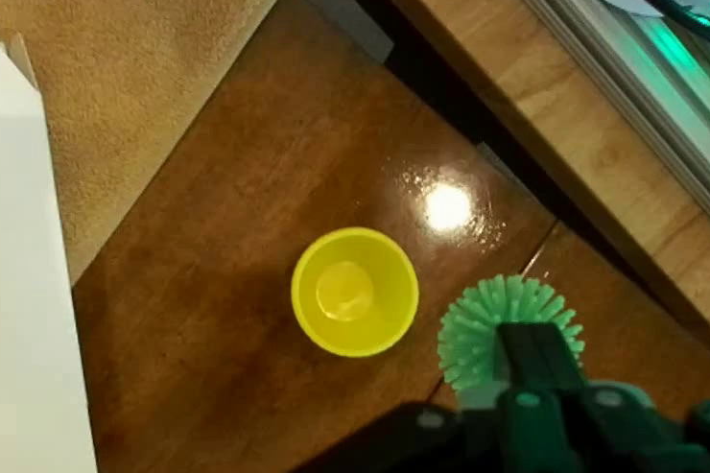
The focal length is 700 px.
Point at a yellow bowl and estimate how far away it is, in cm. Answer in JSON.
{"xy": [355, 276], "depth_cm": 35.4}
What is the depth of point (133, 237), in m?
0.338
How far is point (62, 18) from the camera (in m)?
0.327
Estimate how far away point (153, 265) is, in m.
0.340
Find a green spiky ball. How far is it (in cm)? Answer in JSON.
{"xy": [512, 298], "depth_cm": 18.1}
